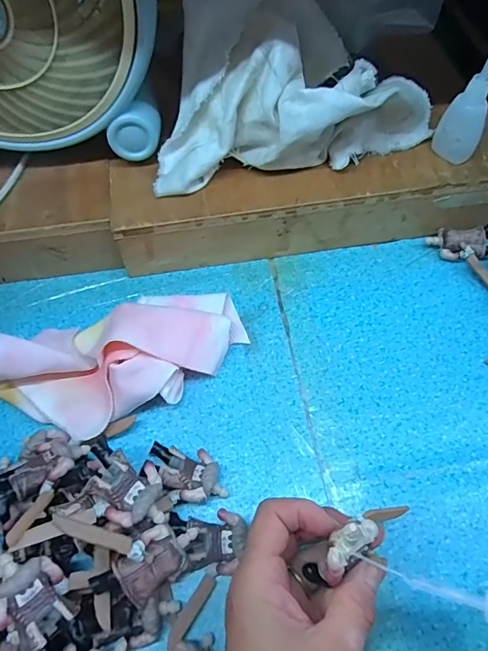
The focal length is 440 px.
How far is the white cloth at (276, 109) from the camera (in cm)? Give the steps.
Endpoints: (160, 149), (430, 107)
Actual size ~ 21.8 cm
Size in pixels = sqrt((430 - 160)**2 + (149 - 107)**2) = 273 px
Distance = focal length * actual size / size in pixels = 440 * 21.8 / 273 = 35.1 cm
